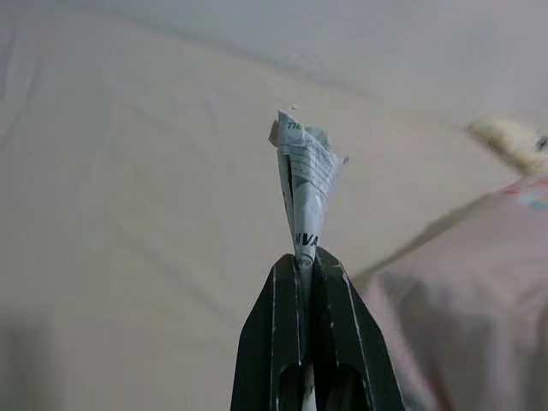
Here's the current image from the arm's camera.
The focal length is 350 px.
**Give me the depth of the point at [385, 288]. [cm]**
roughly 29.6 centimetres

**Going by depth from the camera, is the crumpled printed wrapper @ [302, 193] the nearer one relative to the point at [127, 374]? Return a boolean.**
true

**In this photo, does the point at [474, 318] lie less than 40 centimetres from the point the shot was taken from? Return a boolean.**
true

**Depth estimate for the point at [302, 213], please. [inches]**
roughly 4.1 inches

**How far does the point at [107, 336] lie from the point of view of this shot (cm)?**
roughly 23.8 centimetres

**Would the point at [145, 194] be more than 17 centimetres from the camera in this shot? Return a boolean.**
true

